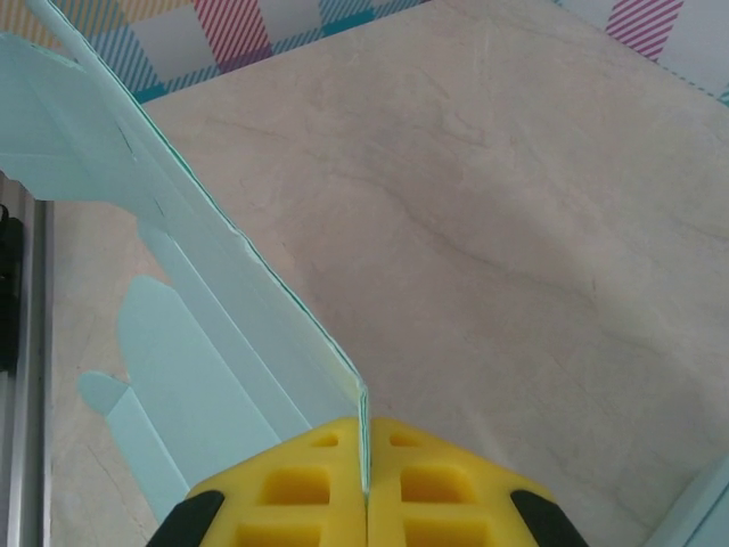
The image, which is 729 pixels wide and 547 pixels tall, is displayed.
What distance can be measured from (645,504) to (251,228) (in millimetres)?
386

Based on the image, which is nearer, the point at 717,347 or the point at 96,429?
the point at 717,347

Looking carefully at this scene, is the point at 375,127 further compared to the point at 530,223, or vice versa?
the point at 375,127

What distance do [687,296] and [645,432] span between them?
120mm

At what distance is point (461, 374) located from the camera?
1.104 feet

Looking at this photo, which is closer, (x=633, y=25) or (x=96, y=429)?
(x=96, y=429)

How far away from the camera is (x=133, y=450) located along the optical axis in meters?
0.324

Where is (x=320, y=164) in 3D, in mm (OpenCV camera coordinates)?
(-42, -121, 492)

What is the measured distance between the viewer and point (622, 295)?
35.4 centimetres

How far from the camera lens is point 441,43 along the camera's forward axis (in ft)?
1.958

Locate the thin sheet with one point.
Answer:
(194, 285)

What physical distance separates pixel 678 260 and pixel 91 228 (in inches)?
22.45

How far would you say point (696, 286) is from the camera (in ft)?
1.148

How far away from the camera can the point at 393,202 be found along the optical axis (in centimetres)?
44.6

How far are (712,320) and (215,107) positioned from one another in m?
0.579

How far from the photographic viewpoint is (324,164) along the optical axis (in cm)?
49.1

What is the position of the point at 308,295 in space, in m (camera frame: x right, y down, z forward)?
(-0.045, 0.018, 0.397)

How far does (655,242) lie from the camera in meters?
0.377
